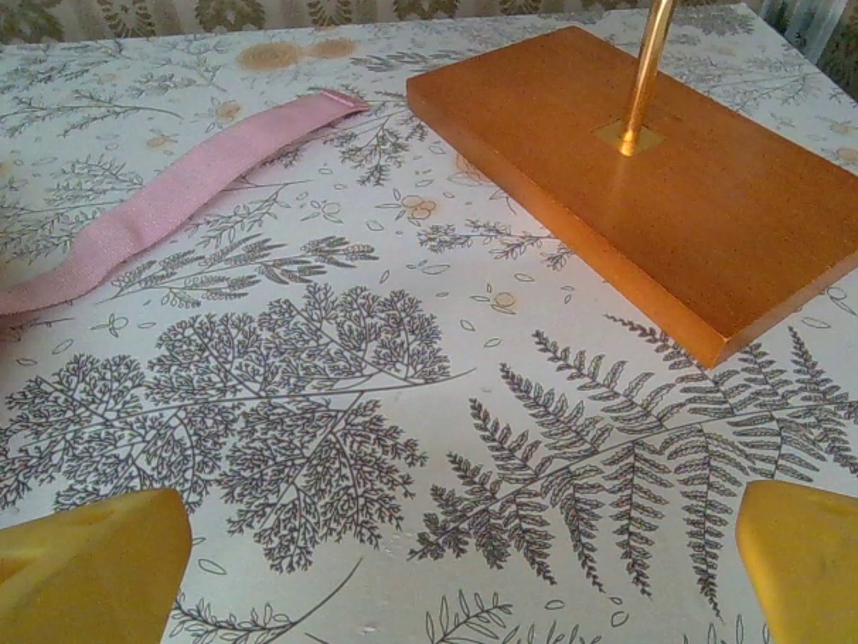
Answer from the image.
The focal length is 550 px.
Operator: Where does the pink strap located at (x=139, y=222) sit laterally compared with the fingertips?
Robot: Left 13.9 cm.
Operator: How far forward of the tool tip is the pink strap, along the tool axis?
Robot: 16.4 cm.
